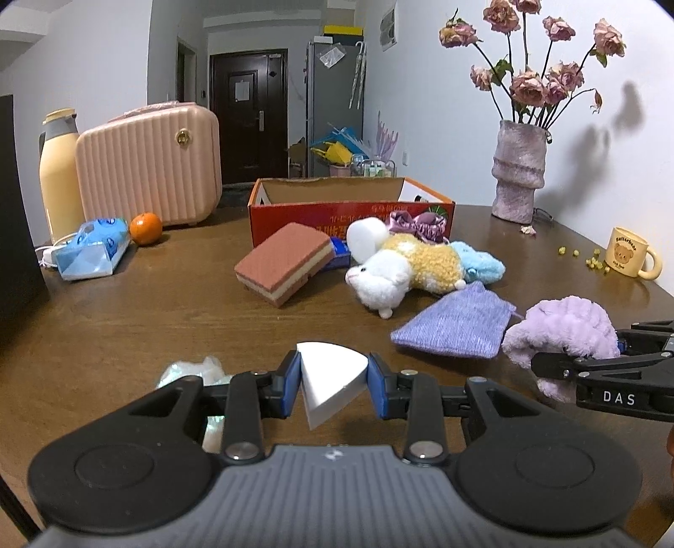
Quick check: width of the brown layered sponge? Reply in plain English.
I'd say 10 centimeters.
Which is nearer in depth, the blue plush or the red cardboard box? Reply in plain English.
The blue plush is the nearer one.
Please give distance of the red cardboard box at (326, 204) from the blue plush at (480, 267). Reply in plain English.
My estimate is 23 centimeters.
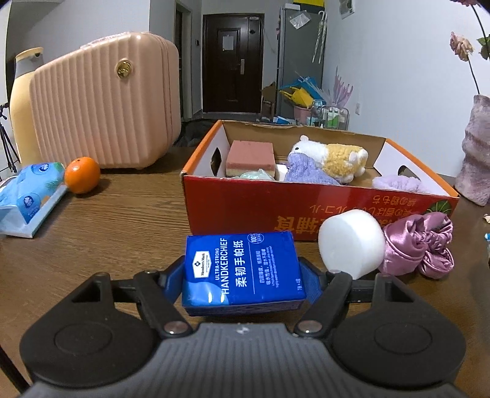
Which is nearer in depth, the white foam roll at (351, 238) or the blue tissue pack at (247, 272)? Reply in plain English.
The blue tissue pack is the nearer one.
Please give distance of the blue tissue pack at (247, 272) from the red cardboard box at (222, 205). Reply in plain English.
My estimate is 9 centimeters.
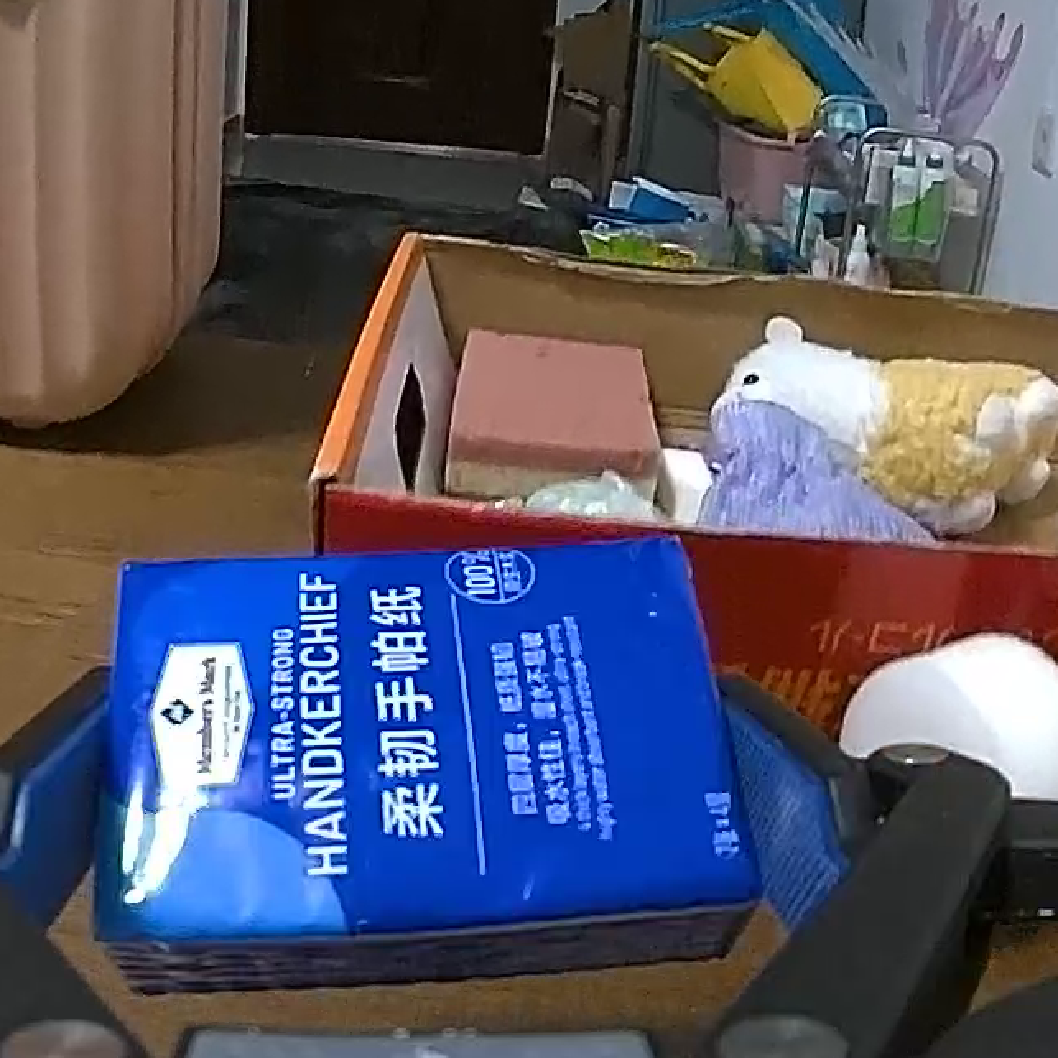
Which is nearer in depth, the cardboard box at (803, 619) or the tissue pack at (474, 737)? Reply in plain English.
The tissue pack is the nearer one.
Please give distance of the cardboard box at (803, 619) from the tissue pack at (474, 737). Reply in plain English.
My estimate is 17 centimeters.
